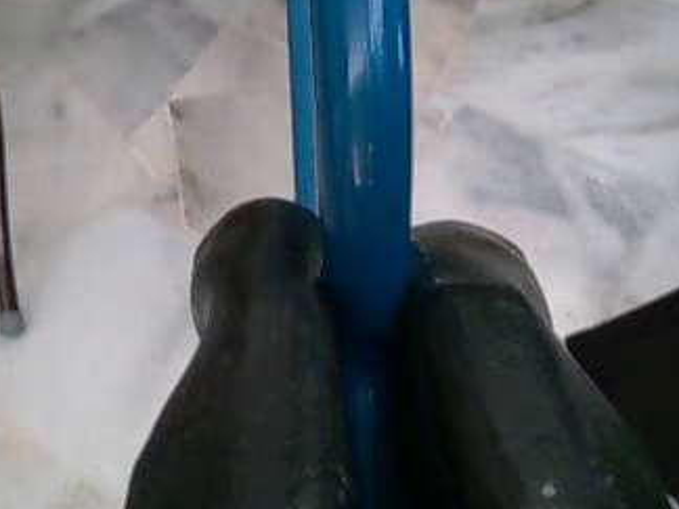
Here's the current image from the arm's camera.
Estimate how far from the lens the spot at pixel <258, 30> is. Estimated at 111.2 centimetres.
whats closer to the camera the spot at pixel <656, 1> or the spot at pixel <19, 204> The spot at pixel <19, 204>, it seems.
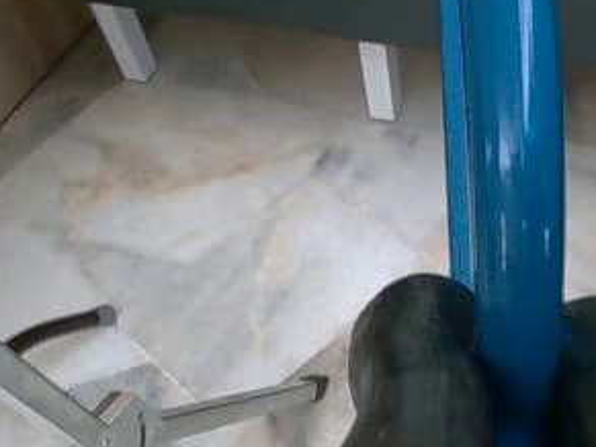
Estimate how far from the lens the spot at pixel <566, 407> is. Estimated at 7.3 centimetres.
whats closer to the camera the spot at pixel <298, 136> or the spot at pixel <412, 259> The spot at pixel <412, 259>, it seems.
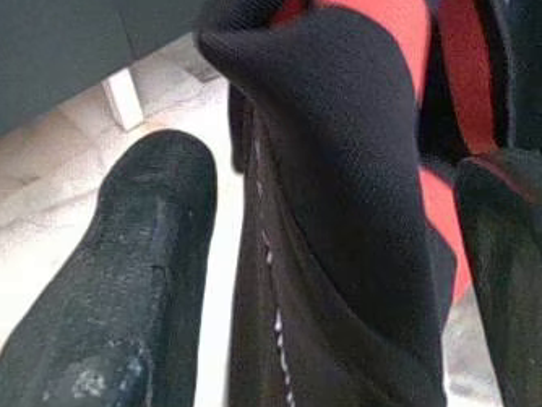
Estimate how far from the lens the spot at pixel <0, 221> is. Estimated at 102.3 centimetres.
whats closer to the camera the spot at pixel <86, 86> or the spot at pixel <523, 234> The spot at pixel <523, 234>, it seems.
